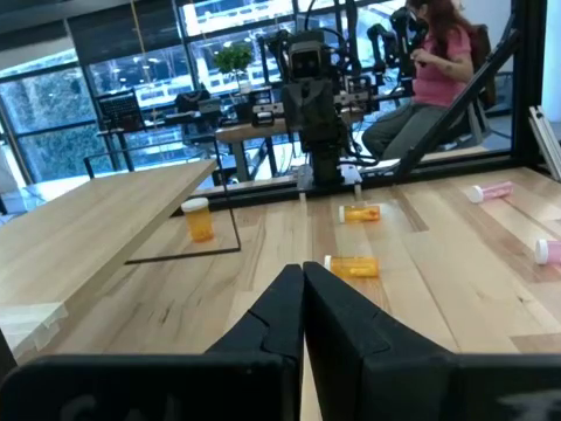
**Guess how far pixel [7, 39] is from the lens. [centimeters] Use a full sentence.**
Pixel [7, 39] lies at roughly 410.0 cm from the camera.

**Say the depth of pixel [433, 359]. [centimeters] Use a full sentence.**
Pixel [433, 359] appears at a camera distance of 3.9 cm.

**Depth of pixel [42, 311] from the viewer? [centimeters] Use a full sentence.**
Relative to the camera, pixel [42, 311] sits at a depth of 19.6 cm.

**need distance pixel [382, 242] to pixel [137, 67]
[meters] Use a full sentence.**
As the crow flies, pixel [382, 242] to pixel [137, 67] is 4.392 m.

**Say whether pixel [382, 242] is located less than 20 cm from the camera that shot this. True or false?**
false

